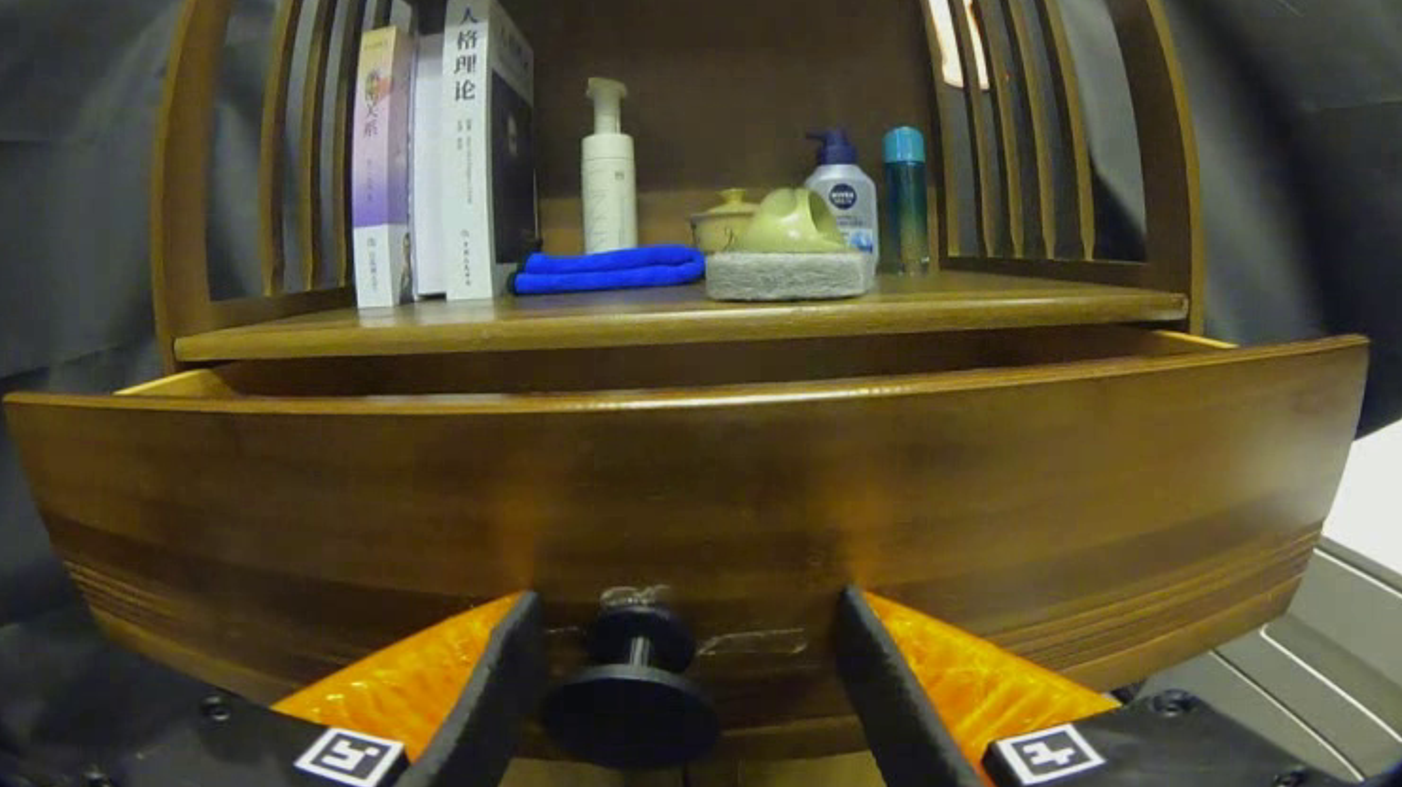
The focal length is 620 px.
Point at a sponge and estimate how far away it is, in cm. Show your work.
Position in the image: (748, 275)
Opposite edges: (706, 275), (865, 275)
Apparent size = 865 - 706 = 159 px
Actual size ≈ 7.2 cm
Distance from the camera = focal length · actual size / apparent size = 620 · 7.2 / 159 = 28.1 cm
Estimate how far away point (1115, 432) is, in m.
0.137
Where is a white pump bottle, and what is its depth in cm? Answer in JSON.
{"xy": [604, 148], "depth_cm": 46.5}
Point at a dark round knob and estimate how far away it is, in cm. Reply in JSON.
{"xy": [630, 716], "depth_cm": 11.2}
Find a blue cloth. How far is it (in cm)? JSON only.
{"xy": [655, 275], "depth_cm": 42.6}
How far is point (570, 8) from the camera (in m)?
0.528
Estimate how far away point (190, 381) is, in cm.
23.4
